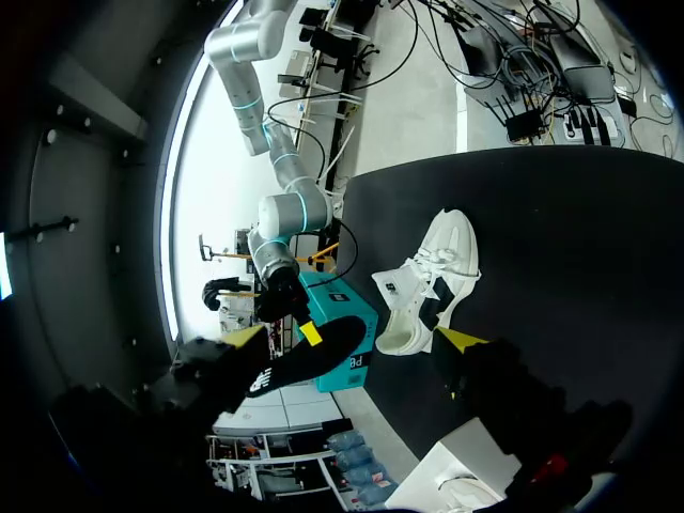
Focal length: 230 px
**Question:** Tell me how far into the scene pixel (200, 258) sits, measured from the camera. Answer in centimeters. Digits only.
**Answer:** 277.5

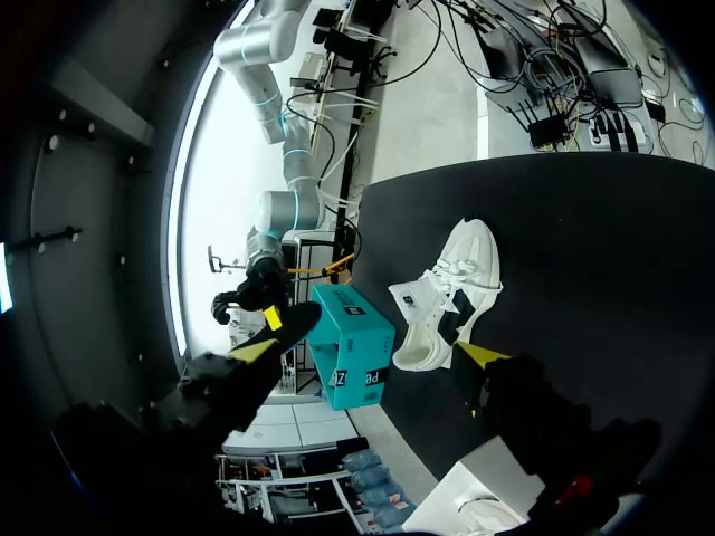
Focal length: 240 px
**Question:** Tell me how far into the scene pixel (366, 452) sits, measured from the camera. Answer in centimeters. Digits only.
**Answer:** 206.1

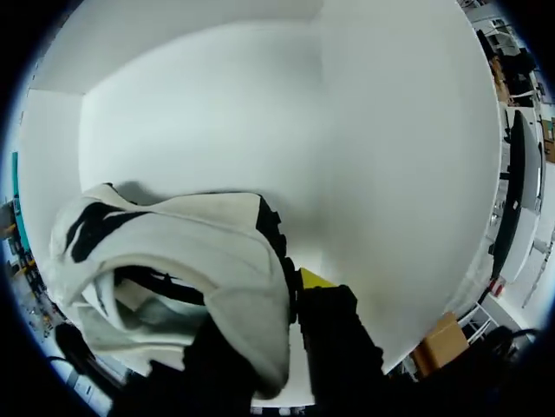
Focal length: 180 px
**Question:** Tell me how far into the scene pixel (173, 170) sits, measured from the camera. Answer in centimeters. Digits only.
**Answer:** 15.6

